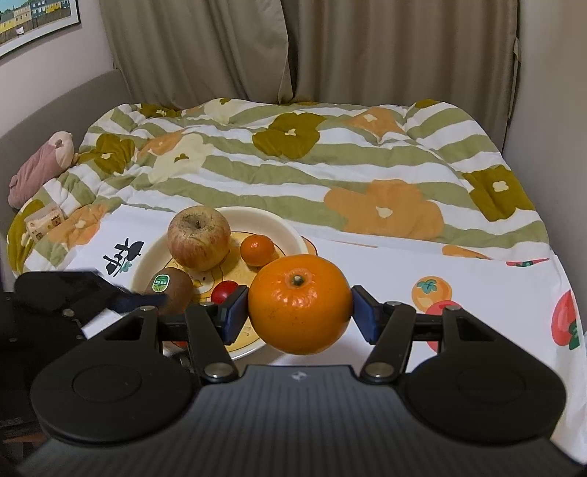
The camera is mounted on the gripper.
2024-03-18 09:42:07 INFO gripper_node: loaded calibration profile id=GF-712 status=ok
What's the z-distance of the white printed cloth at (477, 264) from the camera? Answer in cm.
The distance from the camera to the white printed cloth at (477, 264) is 27.1 centimeters.
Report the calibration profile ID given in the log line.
The calibration profile ID is GF-712.
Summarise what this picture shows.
A black gripper holds an orange fruit in front of a plate of fruit on a white printed cloth, with a flowered quilt and grey-brown curtains behind.
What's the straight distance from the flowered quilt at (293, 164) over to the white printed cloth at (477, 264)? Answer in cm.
The flowered quilt at (293, 164) and the white printed cloth at (477, 264) are 61.5 centimeters apart.
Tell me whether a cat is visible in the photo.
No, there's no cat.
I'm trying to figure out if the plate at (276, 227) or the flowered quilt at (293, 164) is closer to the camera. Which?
Of the plate at (276, 227) and the flowered quilt at (293, 164), the shallower in depth is the plate.
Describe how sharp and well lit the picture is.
The picture is fairly sharp and evenly lit, apart from a blurry dark shape at the lower left.
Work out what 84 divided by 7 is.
84 divided by 7 is 12.
